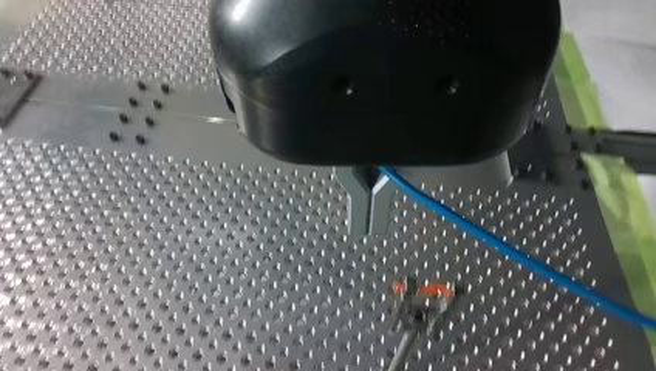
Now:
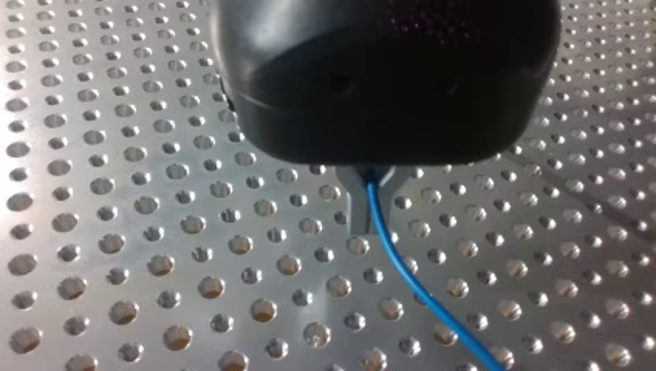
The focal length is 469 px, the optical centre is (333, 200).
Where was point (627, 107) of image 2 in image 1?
[511, 322]
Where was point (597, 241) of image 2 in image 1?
out of view
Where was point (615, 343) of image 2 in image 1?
out of view
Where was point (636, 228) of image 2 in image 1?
out of view
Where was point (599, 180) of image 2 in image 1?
out of view
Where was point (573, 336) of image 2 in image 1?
out of view
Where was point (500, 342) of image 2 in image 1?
out of view
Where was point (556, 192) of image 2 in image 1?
out of view
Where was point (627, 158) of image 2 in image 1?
out of view
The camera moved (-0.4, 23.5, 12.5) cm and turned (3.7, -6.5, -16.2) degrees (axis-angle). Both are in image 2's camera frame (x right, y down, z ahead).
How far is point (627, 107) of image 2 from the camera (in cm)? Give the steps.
Match in image 1: (511, 322)
Lens distortion: small
Corrected for the turn = (511, 322) rotated by (-3.7, 6.5, 16.2) degrees = (530, 418)
Parallax in y = 418 − 107 = 311 px
Pixels from centre = 418 − 200 = 218 px
Depth = (focal length × move down − pixels from centre × move ahead) / parallax = (469 × 23.5 − 218 × 12.5) / 311 = (11021.5 − 2725) / 311 = 8296.5 / 311 = 26.7 cm
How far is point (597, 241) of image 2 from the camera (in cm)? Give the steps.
Match in image 1: out of view, so can't triangulate
Estimated depth ≈ 20.3 cm
